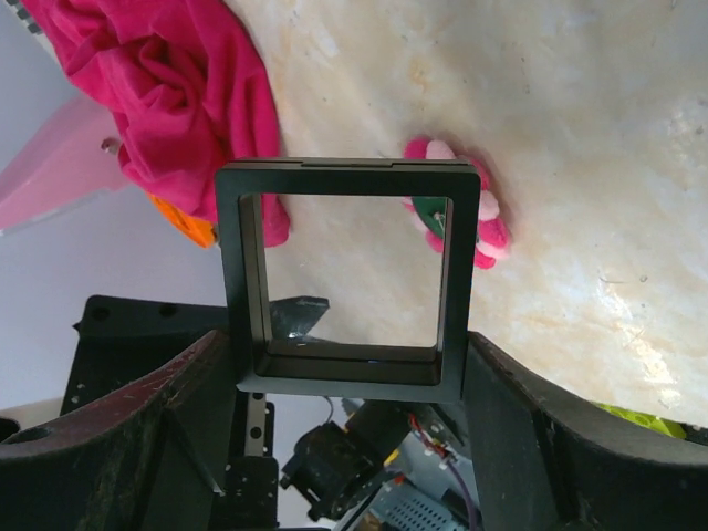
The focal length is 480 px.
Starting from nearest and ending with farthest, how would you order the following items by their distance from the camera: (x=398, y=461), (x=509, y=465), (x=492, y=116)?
(x=509, y=465)
(x=492, y=116)
(x=398, y=461)

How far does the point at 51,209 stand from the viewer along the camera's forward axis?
0.596 metres

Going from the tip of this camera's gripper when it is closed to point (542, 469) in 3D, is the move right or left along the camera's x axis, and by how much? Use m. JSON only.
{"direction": "right", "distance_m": 0.031}

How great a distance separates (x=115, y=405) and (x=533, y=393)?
76 millimetres

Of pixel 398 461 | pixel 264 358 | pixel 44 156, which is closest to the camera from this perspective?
pixel 264 358

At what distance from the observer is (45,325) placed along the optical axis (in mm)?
681

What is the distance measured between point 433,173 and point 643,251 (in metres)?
0.110

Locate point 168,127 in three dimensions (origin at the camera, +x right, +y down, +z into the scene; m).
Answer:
(-0.110, -0.082, 0.287)

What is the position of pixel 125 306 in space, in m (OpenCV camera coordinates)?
(-0.110, 0.020, 0.231)

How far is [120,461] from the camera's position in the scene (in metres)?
0.066

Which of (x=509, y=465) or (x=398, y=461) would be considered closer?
(x=509, y=465)

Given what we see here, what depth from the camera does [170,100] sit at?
272 mm

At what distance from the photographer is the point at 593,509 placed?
0.059 meters

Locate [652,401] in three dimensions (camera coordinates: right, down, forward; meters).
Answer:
(0.150, 0.068, 0.235)

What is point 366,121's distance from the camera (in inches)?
9.69

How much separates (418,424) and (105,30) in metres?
0.479

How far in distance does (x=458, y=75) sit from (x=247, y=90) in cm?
15.1

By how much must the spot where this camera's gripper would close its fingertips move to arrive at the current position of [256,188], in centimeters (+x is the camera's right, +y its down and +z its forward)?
(-2.4, -4.1, -2.6)

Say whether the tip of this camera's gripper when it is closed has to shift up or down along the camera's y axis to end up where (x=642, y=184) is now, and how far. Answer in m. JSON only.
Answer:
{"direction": "up", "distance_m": 0.049}

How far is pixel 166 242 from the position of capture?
2.473 ft

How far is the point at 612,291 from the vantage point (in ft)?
0.668

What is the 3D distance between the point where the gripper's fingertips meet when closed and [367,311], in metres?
0.301

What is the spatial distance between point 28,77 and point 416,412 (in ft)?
2.311

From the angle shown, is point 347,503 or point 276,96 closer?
point 276,96

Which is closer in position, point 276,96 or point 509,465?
point 509,465

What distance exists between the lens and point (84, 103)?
59.1cm

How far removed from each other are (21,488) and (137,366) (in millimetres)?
198
